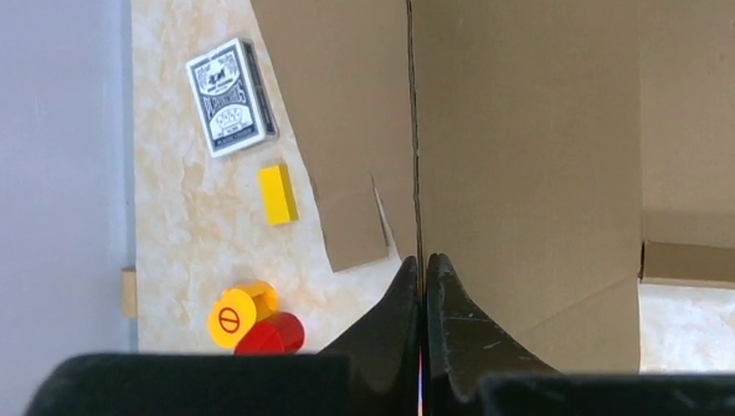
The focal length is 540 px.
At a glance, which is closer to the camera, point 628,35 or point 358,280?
point 628,35

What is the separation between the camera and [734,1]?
0.987 ft

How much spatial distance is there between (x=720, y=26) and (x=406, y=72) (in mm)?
216

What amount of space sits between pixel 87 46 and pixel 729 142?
1.866ft

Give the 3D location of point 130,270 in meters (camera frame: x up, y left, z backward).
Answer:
(-0.065, 0.248, -0.599)

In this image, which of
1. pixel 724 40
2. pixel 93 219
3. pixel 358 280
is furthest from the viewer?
pixel 93 219

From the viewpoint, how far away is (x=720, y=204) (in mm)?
317

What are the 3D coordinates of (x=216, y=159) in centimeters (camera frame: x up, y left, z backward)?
(4.5, 13.9, -51.9)

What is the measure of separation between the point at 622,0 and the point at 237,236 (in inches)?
14.87

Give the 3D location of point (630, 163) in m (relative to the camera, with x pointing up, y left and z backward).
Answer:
(0.029, -0.169, -0.327)

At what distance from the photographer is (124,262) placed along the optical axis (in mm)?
610

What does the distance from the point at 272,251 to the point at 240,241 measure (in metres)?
0.04

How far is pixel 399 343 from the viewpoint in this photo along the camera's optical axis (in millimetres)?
87

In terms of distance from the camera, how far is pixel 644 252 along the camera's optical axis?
0.33m

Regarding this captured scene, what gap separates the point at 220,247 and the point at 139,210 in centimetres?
11.1

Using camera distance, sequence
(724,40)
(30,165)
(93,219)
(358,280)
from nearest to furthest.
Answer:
1. (724,40)
2. (358,280)
3. (30,165)
4. (93,219)

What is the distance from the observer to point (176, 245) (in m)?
0.56

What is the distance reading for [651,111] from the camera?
32.8cm

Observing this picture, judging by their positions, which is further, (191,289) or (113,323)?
(113,323)

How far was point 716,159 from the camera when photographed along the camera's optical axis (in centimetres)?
31.5

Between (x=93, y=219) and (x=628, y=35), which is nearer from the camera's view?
(x=628, y=35)

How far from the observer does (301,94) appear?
1.515ft
